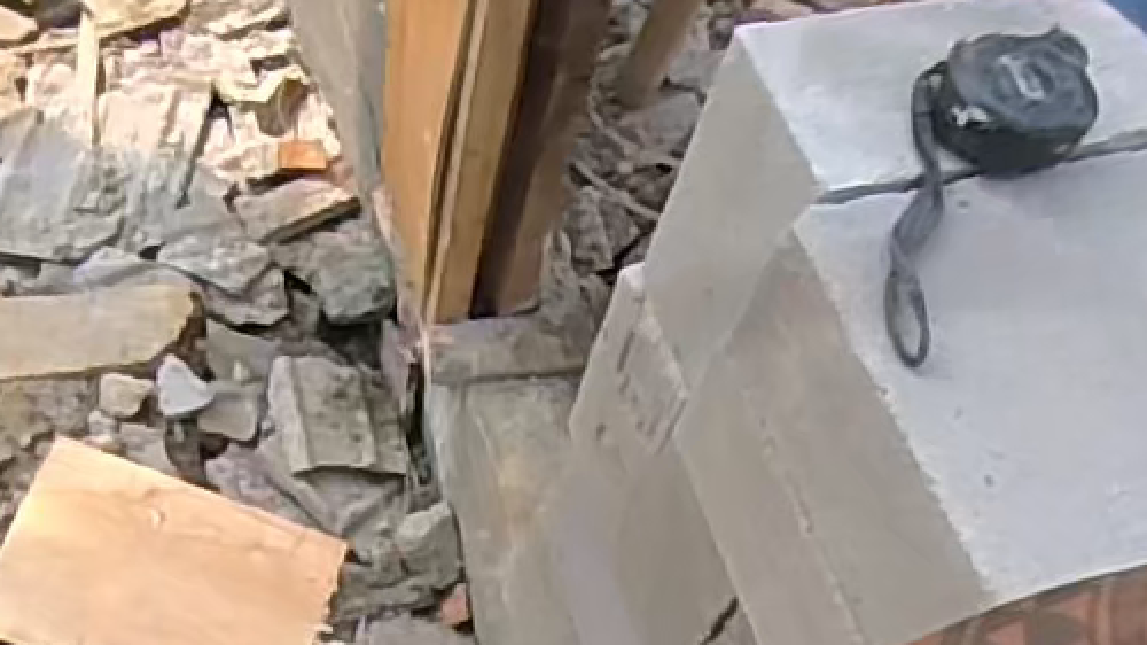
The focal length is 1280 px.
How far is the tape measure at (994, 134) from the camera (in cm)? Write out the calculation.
Opposite edges: (1085, 48), (885, 328)
Actual span ≈ 13.9 cm
Span in the image = sqrt((1085 - 885)^2 + (328 - 48)^2) = 344 px
Distance = focal length * actual span / span in the image = 1280 * 13.9 / 344 = 51.7 cm
